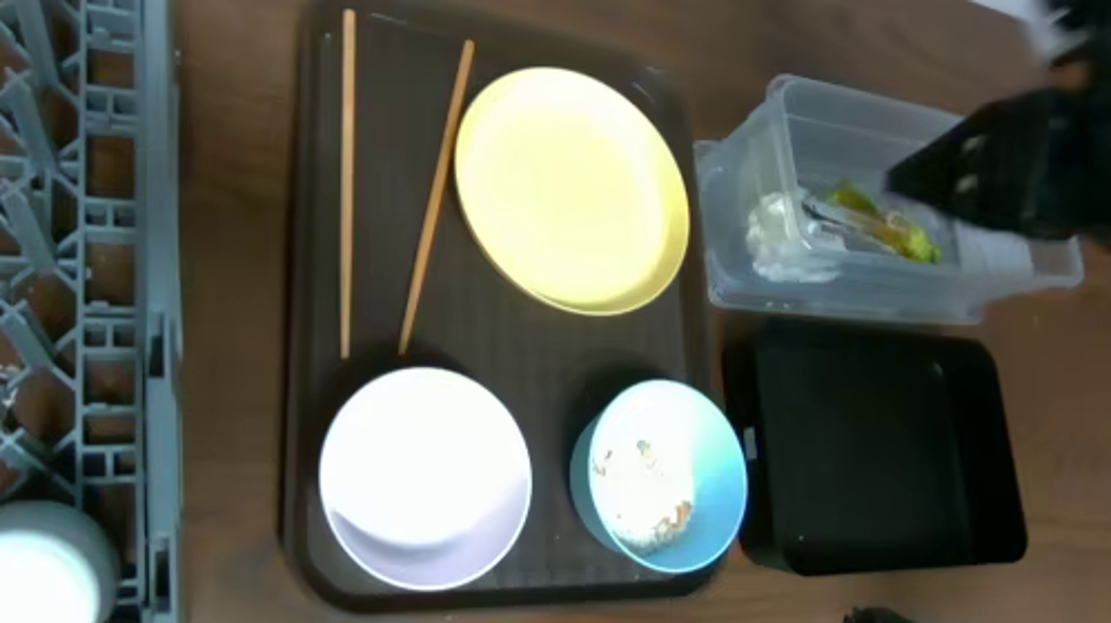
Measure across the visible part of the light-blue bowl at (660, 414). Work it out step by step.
Actual span ≈ 11.9 cm
Edges: (599, 415), (730, 546)
Apparent span = sqrt((730 - 599)^2 + (546 - 415)^2) = 185 px
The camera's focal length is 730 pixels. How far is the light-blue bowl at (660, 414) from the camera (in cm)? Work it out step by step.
Depth = focal length * actual span / apparent span = 730 * 11.9 / 185 = 47.0 cm
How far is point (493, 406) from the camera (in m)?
0.41
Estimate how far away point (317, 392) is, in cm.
42.3
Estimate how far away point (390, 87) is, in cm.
48.1
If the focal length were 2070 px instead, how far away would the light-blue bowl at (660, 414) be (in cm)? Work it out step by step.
Depth = focal length * actual span / apparent span = 2070 * 11.9 / 185 = 133.2 cm
